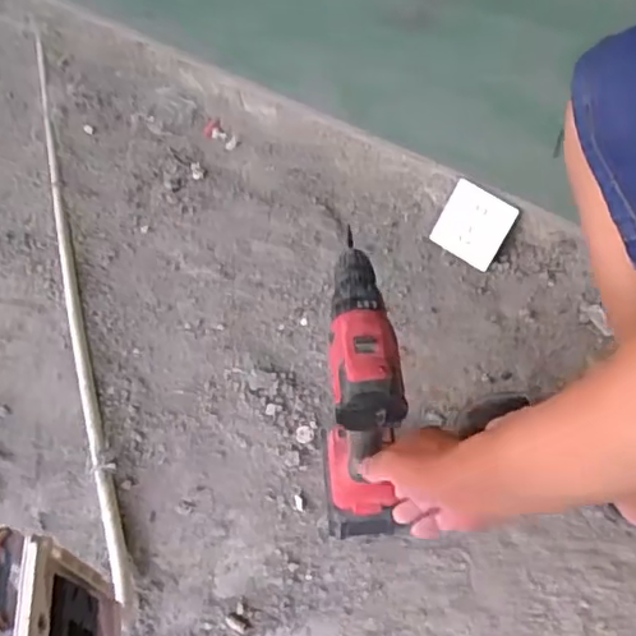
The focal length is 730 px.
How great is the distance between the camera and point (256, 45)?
1.073 meters

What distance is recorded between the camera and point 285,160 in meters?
1.048

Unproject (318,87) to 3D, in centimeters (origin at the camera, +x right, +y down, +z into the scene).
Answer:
(0.1, -32.0, 103.4)

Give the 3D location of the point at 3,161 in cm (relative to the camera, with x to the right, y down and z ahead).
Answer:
(-46.2, -22.9, 109.5)

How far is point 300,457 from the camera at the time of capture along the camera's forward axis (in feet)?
2.540

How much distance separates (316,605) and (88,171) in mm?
700

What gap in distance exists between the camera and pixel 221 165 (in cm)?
107.1

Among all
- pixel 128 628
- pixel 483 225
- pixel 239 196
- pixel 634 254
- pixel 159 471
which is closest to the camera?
pixel 634 254

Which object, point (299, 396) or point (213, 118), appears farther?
point (213, 118)

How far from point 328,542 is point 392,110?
61.3cm

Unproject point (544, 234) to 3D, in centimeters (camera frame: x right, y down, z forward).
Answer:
(27.7, -10.2, 89.5)

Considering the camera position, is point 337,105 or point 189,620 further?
point 337,105

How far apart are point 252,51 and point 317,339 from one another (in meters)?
0.464

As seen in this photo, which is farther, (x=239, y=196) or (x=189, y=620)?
(x=239, y=196)

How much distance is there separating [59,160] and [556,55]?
728mm

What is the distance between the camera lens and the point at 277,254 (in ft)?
3.117

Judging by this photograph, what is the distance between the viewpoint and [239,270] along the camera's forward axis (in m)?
0.945

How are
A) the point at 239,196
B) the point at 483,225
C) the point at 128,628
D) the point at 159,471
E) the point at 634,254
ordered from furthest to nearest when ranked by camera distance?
1. the point at 239,196
2. the point at 483,225
3. the point at 159,471
4. the point at 128,628
5. the point at 634,254

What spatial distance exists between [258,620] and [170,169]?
0.641 m

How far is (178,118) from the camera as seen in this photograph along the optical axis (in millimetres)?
1123

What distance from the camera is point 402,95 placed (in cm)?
103.7

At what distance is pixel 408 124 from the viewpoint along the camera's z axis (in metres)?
1.044

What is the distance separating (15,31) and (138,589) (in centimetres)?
101.3
